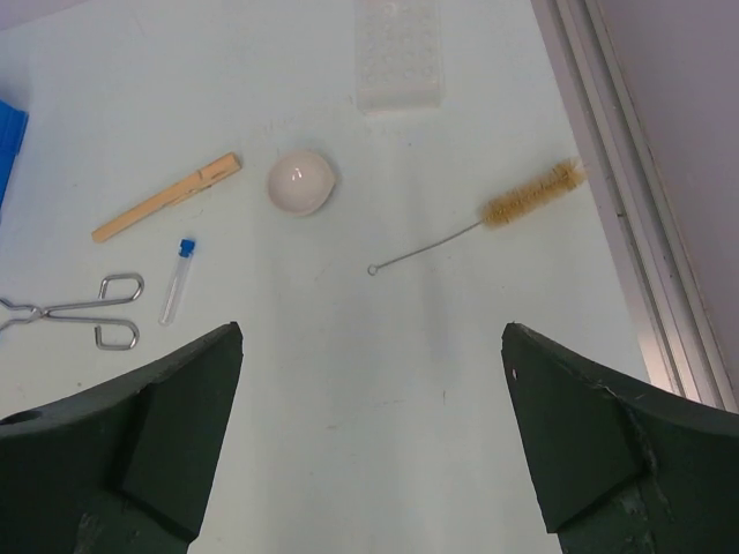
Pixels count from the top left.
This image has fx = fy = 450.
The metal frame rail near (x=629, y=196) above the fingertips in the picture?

yes

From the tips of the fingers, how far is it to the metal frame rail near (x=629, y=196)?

0.346 m

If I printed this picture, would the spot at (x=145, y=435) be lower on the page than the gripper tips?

yes

